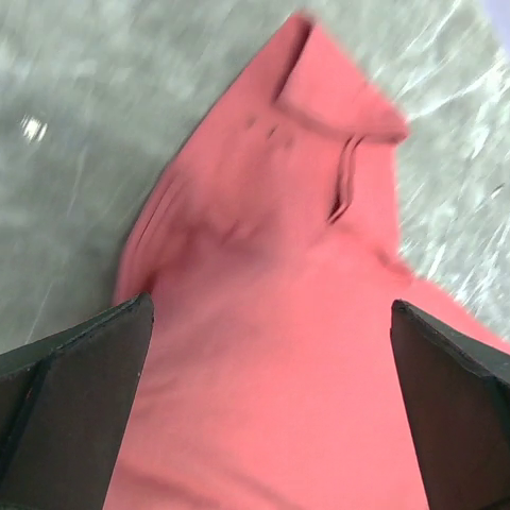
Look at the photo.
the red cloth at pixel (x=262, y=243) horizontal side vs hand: Left.
